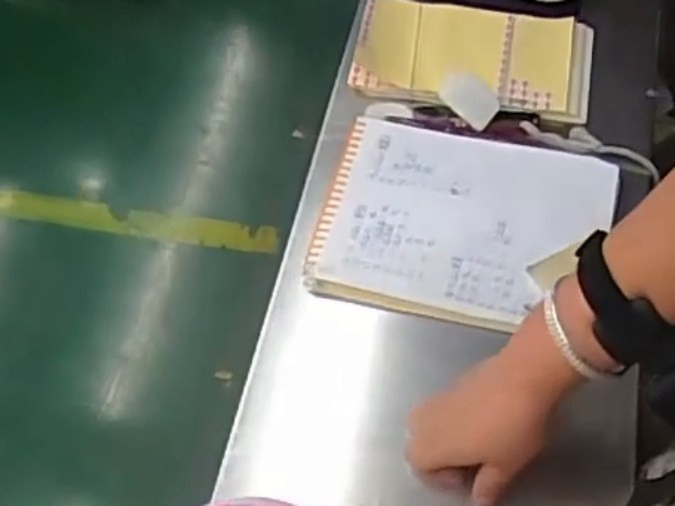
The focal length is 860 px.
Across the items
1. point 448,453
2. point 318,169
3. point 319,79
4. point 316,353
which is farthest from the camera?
point 319,79

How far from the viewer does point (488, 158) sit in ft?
2.15

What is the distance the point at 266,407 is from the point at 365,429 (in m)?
0.07

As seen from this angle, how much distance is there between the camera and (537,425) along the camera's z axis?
474mm

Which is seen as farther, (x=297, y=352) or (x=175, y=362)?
(x=175, y=362)

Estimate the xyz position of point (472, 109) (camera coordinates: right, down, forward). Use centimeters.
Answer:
(11.0, -11.7, 68.7)

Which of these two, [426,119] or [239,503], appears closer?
[239,503]

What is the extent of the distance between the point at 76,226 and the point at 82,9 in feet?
0.72

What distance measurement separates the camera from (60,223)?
28.16 inches

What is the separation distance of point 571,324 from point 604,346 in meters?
0.02

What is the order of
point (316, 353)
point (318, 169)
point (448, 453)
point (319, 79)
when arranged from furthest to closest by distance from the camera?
point (319, 79) → point (318, 169) → point (316, 353) → point (448, 453)

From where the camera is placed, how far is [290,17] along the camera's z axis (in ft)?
2.71

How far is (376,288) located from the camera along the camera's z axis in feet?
2.03

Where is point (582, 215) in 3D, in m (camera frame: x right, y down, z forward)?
(0.184, -0.028, 0.628)

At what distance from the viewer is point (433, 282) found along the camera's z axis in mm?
613

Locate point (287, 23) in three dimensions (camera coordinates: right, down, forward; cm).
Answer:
(-4.6, -21.8, 82.2)

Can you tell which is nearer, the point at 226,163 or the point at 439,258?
the point at 439,258

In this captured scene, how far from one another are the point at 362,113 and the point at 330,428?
0.26 metres

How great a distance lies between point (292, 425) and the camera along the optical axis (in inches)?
23.04

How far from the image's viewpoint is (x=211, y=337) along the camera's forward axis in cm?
67.9

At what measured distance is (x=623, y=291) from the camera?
1.370ft

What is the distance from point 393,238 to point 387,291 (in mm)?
42

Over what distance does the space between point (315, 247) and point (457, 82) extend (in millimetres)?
193
